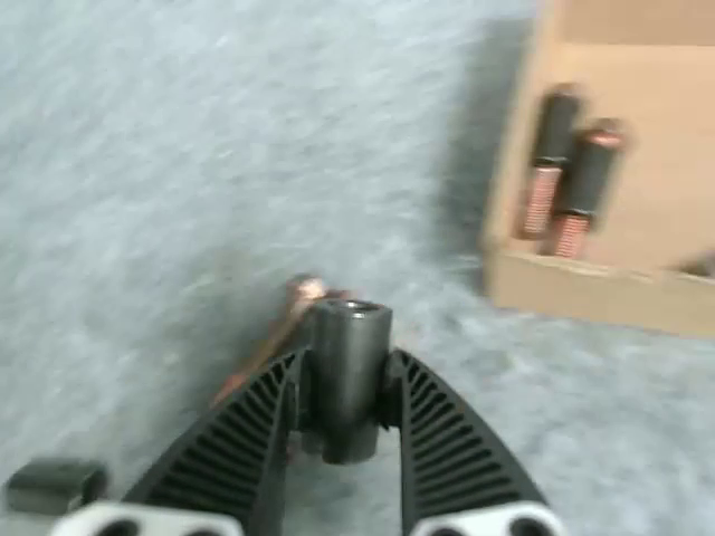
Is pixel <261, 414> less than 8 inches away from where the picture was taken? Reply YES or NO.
YES
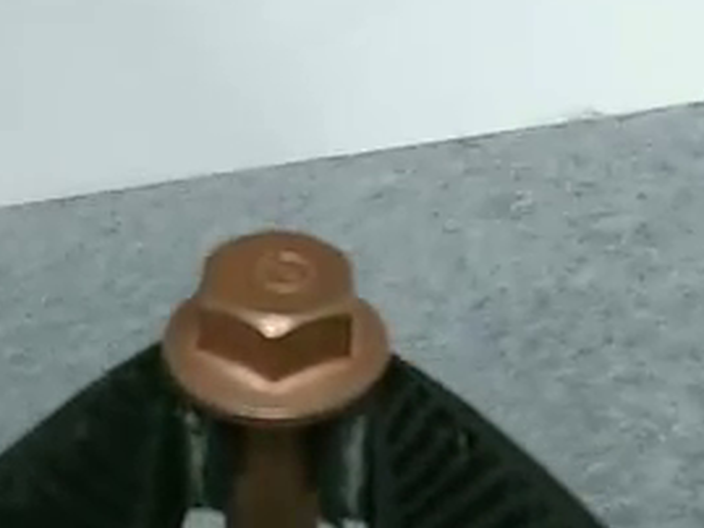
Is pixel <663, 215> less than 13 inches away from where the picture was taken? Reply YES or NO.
NO
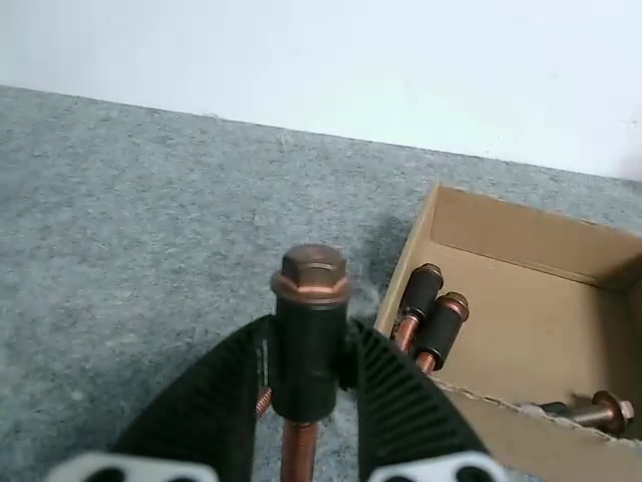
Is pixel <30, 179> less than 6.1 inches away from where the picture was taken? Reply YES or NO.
NO
